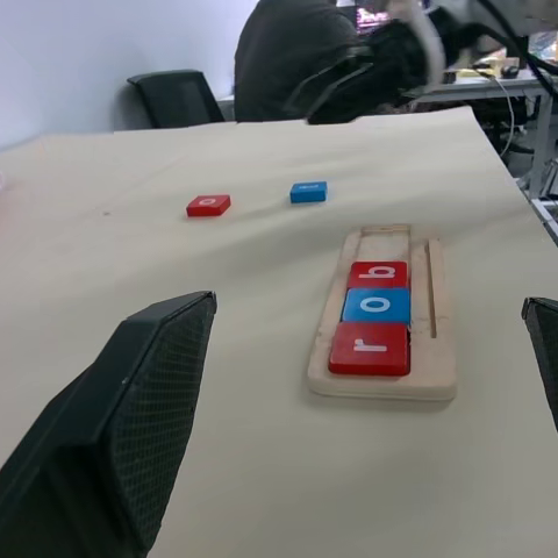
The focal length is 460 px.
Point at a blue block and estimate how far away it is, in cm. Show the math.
Position in the image: (366, 305)
Endpoints: (345, 303), (409, 307)
Size in the image = √((409 - 345)² + (307 - 303)²) = 64 px
True size ≈ 3.1 cm
Distance = focal length · true size / size in the image = 460 · 3.1 / 64 = 22.3 cm
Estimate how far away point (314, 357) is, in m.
0.199
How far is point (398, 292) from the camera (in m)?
0.232
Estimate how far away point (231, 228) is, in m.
0.362
